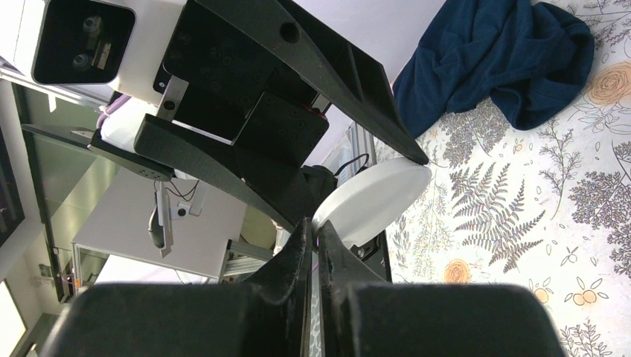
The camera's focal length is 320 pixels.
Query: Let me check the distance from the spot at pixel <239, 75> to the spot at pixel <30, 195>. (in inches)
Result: roughly 174.2 inches
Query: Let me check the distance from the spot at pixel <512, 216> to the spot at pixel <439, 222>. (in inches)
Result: roughly 4.1 inches
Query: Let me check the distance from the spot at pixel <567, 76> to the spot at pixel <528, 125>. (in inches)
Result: roughly 2.1 inches
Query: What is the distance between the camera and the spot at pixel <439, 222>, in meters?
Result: roughly 0.425 meters
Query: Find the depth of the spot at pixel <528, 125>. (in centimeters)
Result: roughly 33.8 centimeters
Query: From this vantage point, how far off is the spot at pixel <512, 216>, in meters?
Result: roughly 0.330 meters
